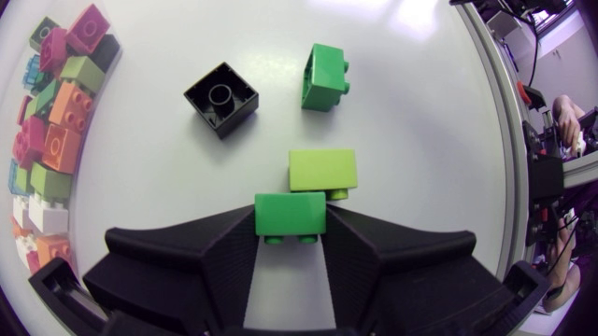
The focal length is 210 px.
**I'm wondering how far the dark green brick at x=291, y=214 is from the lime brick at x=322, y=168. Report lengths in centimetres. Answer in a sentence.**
A straight line from the lime brick at x=322, y=168 to the dark green brick at x=291, y=214 would be 2.5 cm long.

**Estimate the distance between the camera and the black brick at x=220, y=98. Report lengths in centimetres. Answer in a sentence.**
Along the camera's viewing axis, the black brick at x=220, y=98 is 11.9 cm out.

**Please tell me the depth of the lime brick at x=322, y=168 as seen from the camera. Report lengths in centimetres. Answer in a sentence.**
From the viewpoint of this photo, the lime brick at x=322, y=168 is 9.4 cm away.

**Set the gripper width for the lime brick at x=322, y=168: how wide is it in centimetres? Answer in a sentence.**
To fit around the lime brick at x=322, y=168, the fingers should spread 1.9 cm.

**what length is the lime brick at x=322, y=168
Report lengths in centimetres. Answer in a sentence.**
At full length, the lime brick at x=322, y=168 measures close to 3.1 cm.

